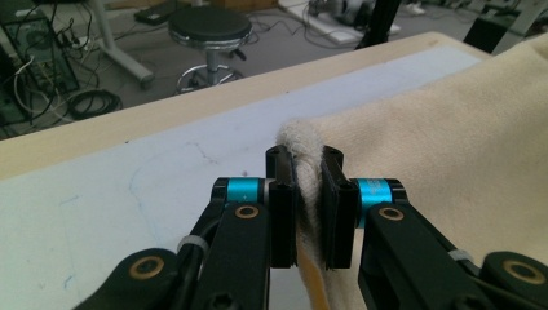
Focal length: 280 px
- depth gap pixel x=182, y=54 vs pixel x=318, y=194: 1.549 m
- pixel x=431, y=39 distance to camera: 0.563 m
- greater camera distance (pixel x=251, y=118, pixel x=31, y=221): pixel x=251, y=118
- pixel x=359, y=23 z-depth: 2.100 m
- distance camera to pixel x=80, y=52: 1.507 m
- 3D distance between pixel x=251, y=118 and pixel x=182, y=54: 1.513 m
